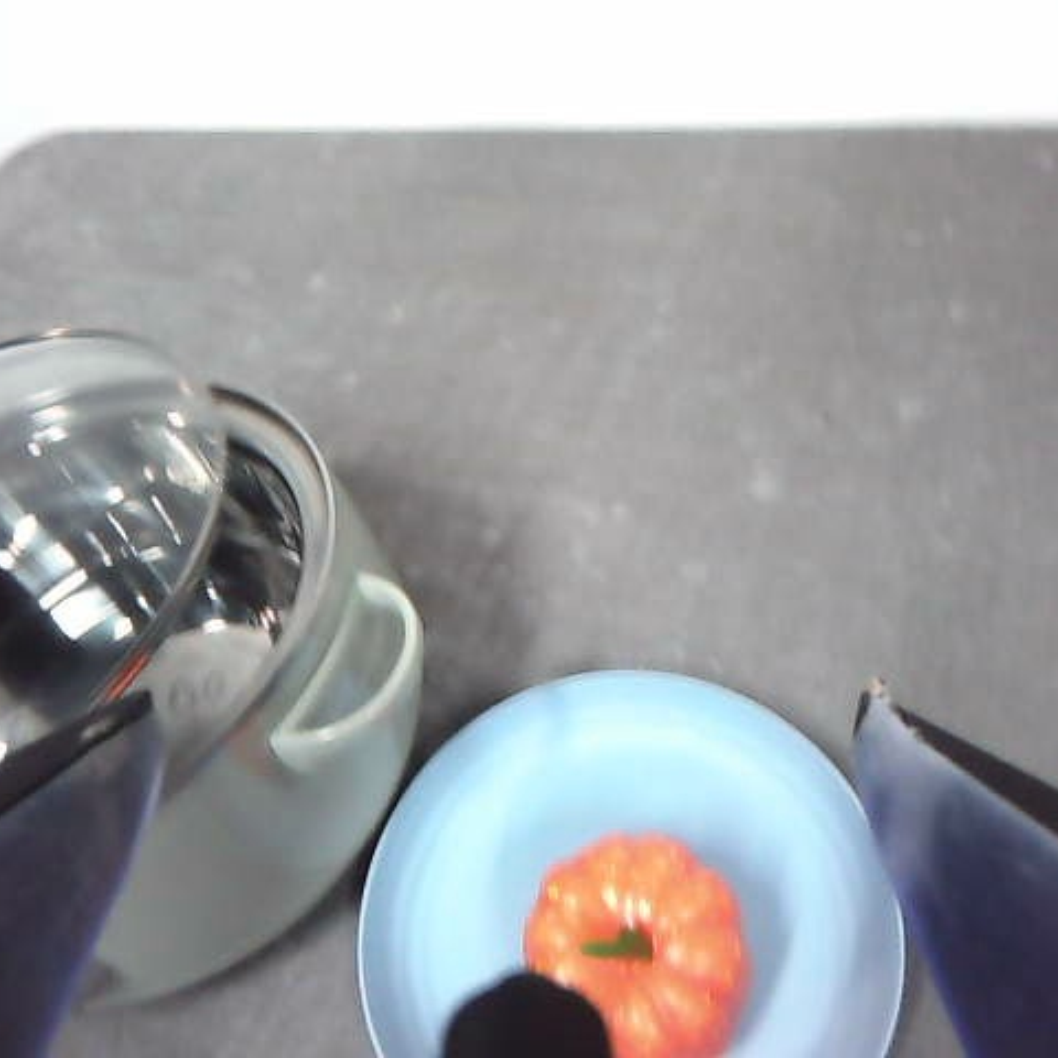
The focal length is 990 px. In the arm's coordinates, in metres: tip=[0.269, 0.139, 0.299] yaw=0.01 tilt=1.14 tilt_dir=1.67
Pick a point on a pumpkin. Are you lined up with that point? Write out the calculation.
Pumpkin: at (638, 944)
Spot straight below the gripper: below the picture
Error right in the picture ≈ 0.006 m
Error up in the picture ≈ 0.053 m
Picture right, in the arm's axes = (cos(yaw), sin(yaw)) = (cos(0.01), sin(0.01)) = (1.000, 0.010)
Picture up, in the arm's axes = (-sin(yaw), cos(yaw)) = (-0.010, 1.000)
Move = error right · picture right + error up · picture up = 0.006 · (1.000, 0.010) + 0.053 · (-0.010, 1.000) = (0.005, 0.053) m
Goal = tip + move = (0.269, 0.139) + (0.005, 0.053) = (0.274, 0.192) m
Distance to move = √(0.005² + 0.053²) = 0.053 m
Lined up (within 0.02 m)? 0.053 ≥ 0.02, so no
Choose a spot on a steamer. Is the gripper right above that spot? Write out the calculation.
Steamer: at (305, 706)
Spot straight below the gripper: below the picture
Error right in the picture ≈ -0.099 m
Error up in the picture ≈ 0.116 m
Picture right, in the arm's axes = (cos(yaw), sin(yaw)) = (cos(0.01), sin(0.01)) = (1.000, 0.010)
Picture up, in the arm's axes = (-sin(yaw), cos(yaw)) = (-0.010, 1.000)
Move = error right · picture right + error up · picture up = -0.099 · (1.000, 0.010) + 0.116 · (-0.010, 1.000) = (-0.100, 0.115) m
Goal = tip + move = (0.269, 0.139) + (-0.100, 0.115) = (0.169, 0.254) m
Distance to move = √((-0.100)² + 0.115²) = 0.152 m
Lined up (within 0.02 m)? 0.152 ≥ 0.02, so no
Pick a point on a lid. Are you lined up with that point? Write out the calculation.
Lid: at (31, 532)
Spot straight below the gripper: below the picture
Error right in the picture ≈ -0.255 m
Error up in the picture ≈ 0.239 m
Picture right, in the arm's axes = (cos(yaw), sin(yaw)) = (cos(0.01), sin(0.01)) = (1.000, 0.010)
Picture up, in the arm's axes = (-sin(yaw), cos(yaw)) = (-0.010, 1.000)
Move = error right · picture right + error up · picture up = -0.255 · (1.000, 0.010) + 0.239 · (-0.010, 1.000) = (-0.257, 0.236) m
Goal = tip + move = (0.269, 0.139) + (-0.257, 0.236) = (0.012, 0.375) m
Distance to move = √((-0.257)² + 0.236²) = 0.349 m
Lined up (within 0.02 m)? 0.349 ≥ 0.02, so no
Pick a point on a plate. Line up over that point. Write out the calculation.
Plate: at (713, 772)
Spot straight below the gripper: below the picture
Error right in the picture ≈ 0.040 m
Error up in the picture ≈ 0.140 m
Picture right, in the arm's axes = (cos(yaw), sin(yaw)) = (cos(0.01), sin(0.01)) = (1.000, 0.010)
Picture up, in the arm's axes = (-sin(yaw), cos(yaw)) = (-0.010, 1.000)
Move = error right · picture right + error up · picture up = 0.040 · (1.000, 0.010) + 0.140 · (-0.010, 1.000) = (0.039, 0.140) m
Goal = tip + move = (0.269, 0.139) + (0.039, 0.140) = (0.308, 0.279) m
Distance to move = √(0.039² + 0.140²) = 0.145 m
Lined up already (within 0.02 m)? 0.145 ≥ 0.02, so no
